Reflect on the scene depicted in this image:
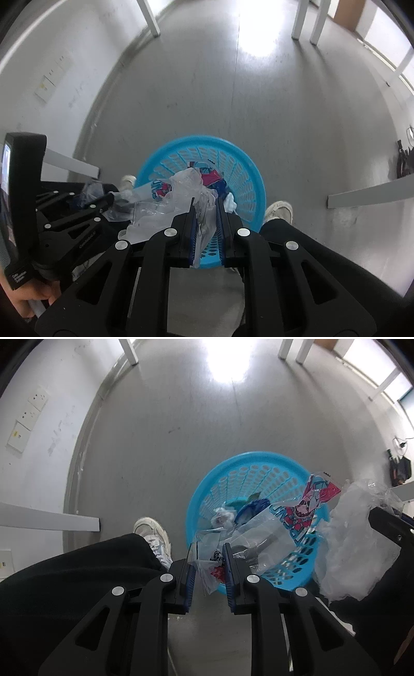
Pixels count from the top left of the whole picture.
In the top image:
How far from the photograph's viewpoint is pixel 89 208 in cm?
14.5

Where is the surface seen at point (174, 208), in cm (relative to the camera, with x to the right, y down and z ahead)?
(-2.7, 3.7, 13.6)

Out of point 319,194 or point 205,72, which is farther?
point 205,72

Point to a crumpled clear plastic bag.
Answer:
(181,196)

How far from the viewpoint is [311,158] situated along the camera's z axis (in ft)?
1.695

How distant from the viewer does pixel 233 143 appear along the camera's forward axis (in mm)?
574

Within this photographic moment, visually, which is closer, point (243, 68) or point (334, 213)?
point (334, 213)

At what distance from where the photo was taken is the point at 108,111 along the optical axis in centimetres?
70.6

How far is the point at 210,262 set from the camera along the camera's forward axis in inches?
10.19

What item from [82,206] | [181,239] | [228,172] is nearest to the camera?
[181,239]

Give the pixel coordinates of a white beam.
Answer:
[369, 194]

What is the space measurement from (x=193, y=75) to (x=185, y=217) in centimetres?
75.5

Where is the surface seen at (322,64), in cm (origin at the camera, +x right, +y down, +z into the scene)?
(70.9, -62.0, 62.3)

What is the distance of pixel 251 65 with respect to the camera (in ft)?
2.179

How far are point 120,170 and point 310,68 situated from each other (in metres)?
1.110

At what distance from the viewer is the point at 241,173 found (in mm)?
345

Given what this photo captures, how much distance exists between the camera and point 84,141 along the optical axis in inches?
25.37

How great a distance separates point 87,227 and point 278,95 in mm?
753
